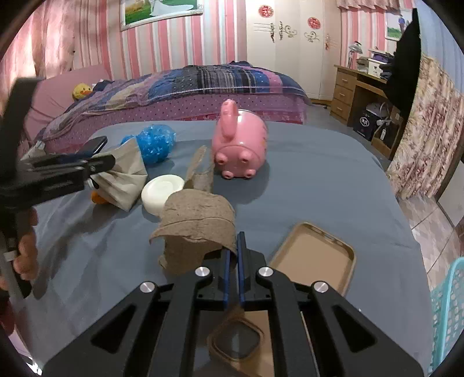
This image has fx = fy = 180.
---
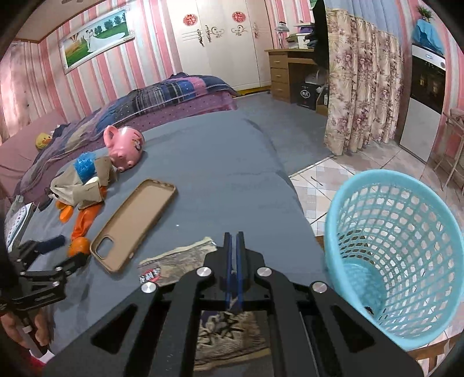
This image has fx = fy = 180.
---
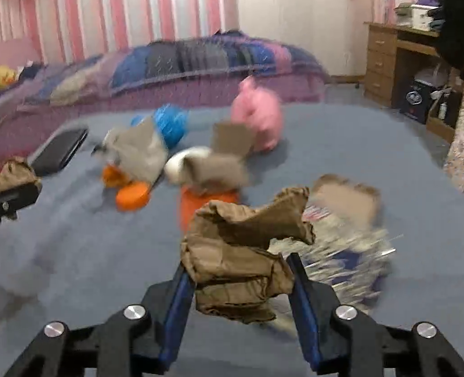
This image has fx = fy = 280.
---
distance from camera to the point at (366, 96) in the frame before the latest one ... 0.75 metres
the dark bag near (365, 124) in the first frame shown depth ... 1.50 metres
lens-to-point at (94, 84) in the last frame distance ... 1.08 metres
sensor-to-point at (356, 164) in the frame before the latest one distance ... 0.97 metres
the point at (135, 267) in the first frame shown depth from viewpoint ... 0.15 metres
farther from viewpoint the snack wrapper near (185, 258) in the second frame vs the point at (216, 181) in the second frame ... the point at (216, 181) in the second frame
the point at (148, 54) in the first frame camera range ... 2.00 metres
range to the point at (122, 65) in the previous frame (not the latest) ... 1.97 metres
